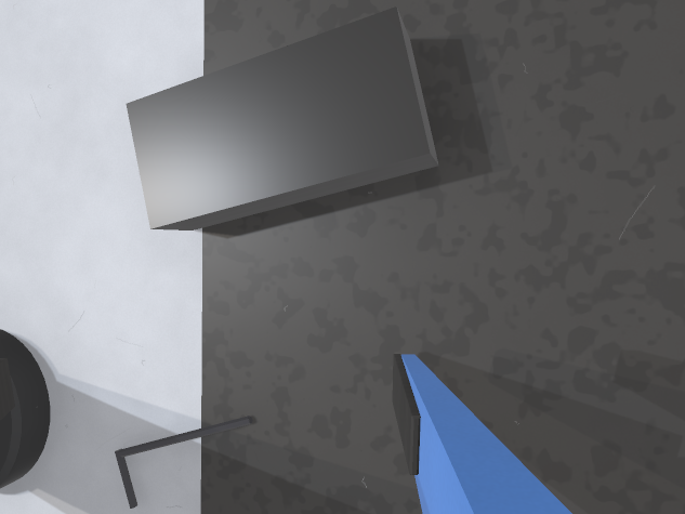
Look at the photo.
| how much farther the hex key at x=168, y=442 is than the block at x=284, y=127 | 5.2cm |
| point x=284, y=67 ↔ the hex key at x=168, y=442 distance | 18.4cm |
| point x=554, y=356 camera range | 21.1cm |
| nearer to lens (point x=206, y=240 / point x=508, y=186) | Point x=508, y=186 |
| distance between the block at x=284, y=127 and point x=206, y=240 | 7.7cm |
| point x=284, y=67 camera distance | 20.4cm |
